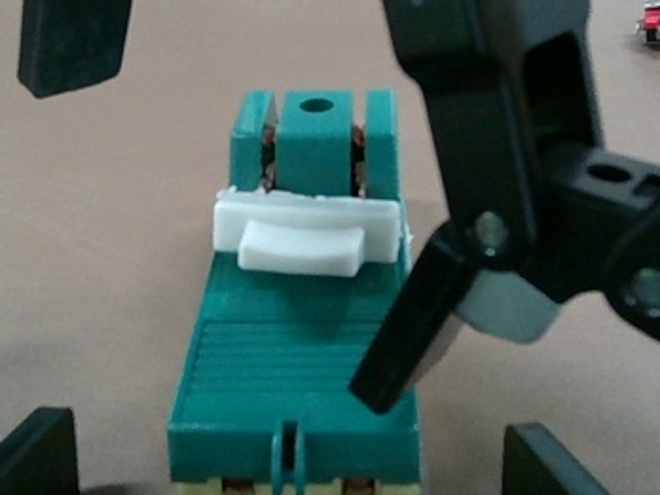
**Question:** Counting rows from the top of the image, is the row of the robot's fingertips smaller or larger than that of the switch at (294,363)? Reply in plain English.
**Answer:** The row number is larger for the robot's fingertips.

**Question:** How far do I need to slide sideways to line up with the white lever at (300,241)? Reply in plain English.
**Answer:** Something like 0.1 inches to the right.

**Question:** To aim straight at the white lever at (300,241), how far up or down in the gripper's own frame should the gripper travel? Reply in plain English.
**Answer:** 2.0 inches up in the wrist view.

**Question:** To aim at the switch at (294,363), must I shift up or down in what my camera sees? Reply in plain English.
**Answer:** Move up in the image.

